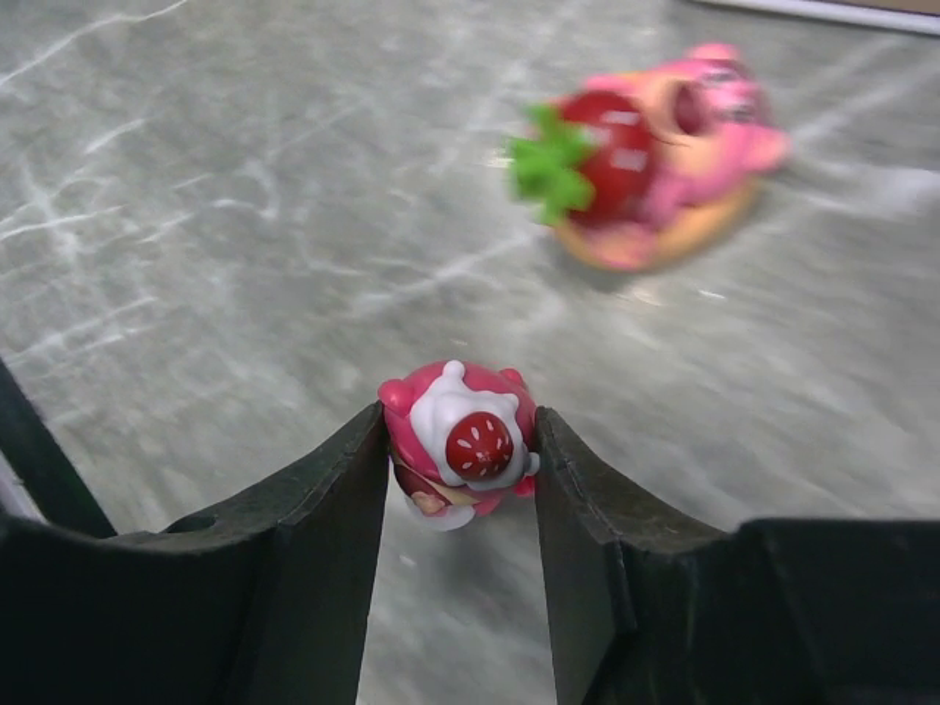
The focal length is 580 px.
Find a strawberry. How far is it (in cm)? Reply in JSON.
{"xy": [589, 162], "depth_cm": 12.3}
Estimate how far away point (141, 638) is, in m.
0.039
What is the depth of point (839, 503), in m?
0.157
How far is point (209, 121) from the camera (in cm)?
20.5
